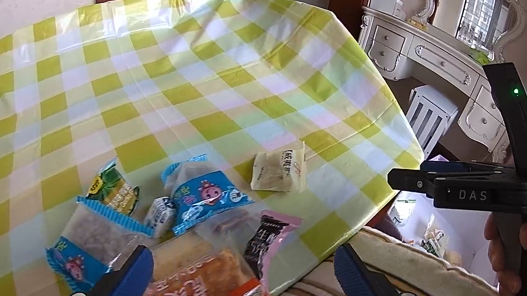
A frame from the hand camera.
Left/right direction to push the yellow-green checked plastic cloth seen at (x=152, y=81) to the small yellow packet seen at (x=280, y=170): right.
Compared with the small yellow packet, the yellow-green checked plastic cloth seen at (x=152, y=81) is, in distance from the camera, farther.
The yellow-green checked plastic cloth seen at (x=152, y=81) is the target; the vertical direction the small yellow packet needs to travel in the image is up.
